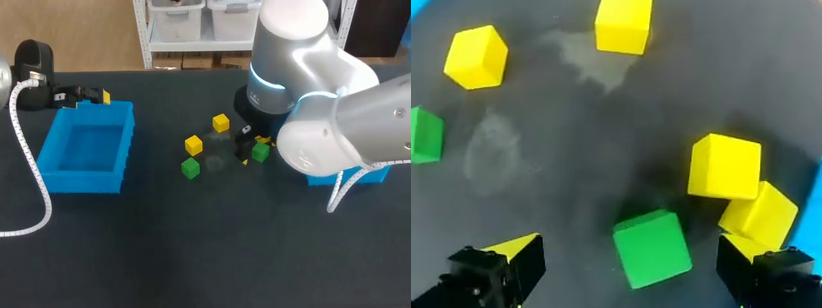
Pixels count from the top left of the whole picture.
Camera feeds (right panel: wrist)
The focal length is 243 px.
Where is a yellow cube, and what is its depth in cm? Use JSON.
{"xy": [725, 166], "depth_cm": 10.8}
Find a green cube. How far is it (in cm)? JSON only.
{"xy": [652, 247], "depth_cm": 9.9}
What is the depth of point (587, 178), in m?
0.132
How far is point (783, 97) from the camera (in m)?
0.152
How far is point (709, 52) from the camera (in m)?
0.151
